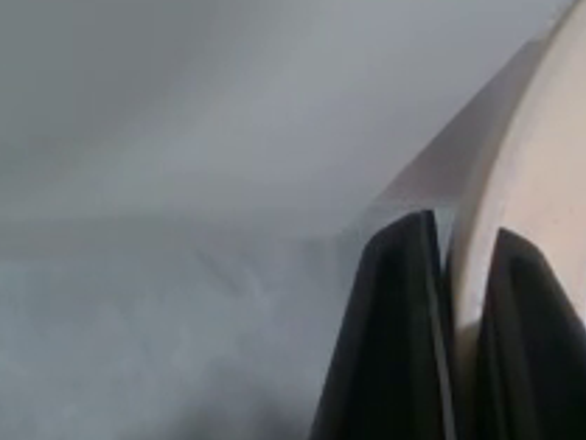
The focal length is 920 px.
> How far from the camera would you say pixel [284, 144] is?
48.8 cm
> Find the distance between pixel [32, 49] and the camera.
34.2 cm
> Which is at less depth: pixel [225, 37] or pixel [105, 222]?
Pixel [225, 37]
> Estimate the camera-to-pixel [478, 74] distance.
43.2 cm
